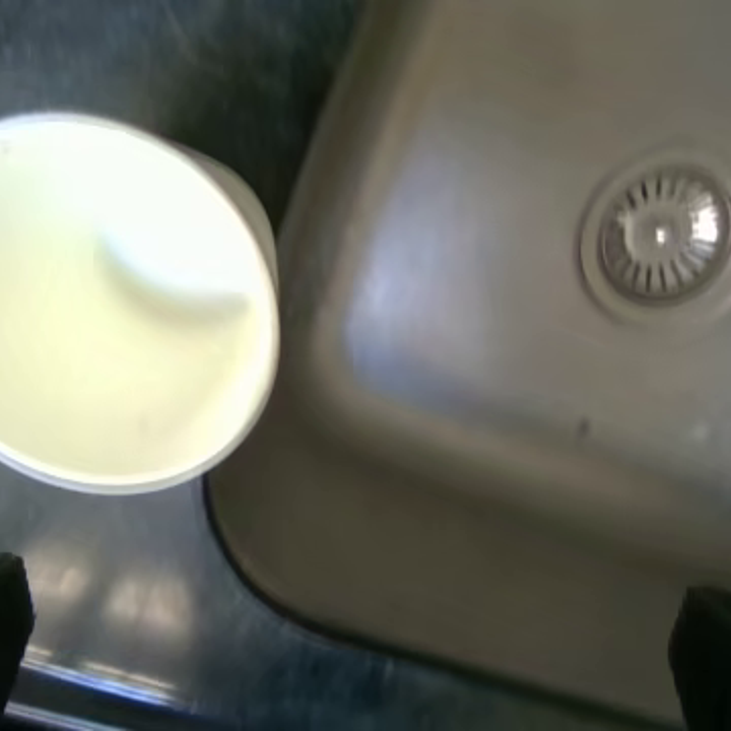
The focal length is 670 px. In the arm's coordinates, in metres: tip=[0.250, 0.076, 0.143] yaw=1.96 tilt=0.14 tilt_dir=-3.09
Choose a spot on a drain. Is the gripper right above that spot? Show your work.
Drain: pixel (675, 224)
Where the gripper would land: (339, 332)
Gap right in the picture ≈ 0.107 m
Gap up in the picture ≈ 0.037 m
Picture right, in the arm's axes = (cos(yaw), sin(yaw)) = (cos(1.96), sin(1.96)) = (-0.379, 0.925)
Picture up, in the arm's axes = (-sin(yaw), cos(yaw)) = (-0.925, -0.379)
Move = gap right × picture right + gap up × picture up = 0.107 × (-0.379, 0.925) + 0.037 × (-0.925, -0.379) = (-0.075, 0.085) m
Goal = tip + move = (0.250, 0.076) + (-0.075, 0.085) = (0.175, 0.161) m
Distance to move = √((-0.075)² + 0.085²) = 0.113 m
Lined up (within 0.02 m)? 0.113 ≥ 0.02, so no
